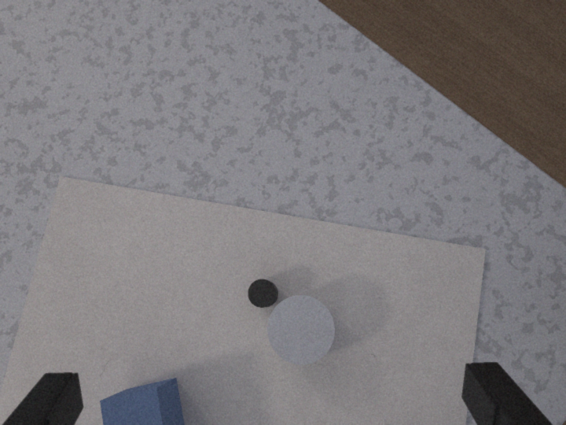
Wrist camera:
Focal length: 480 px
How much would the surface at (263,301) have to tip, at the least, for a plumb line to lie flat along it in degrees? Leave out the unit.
90
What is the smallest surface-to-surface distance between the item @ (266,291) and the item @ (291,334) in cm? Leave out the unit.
0.4
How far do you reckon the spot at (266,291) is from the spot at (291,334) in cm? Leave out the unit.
3.8
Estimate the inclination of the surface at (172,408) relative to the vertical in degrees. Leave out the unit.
0
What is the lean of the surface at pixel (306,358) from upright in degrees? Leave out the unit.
90
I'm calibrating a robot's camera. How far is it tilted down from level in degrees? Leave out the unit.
78
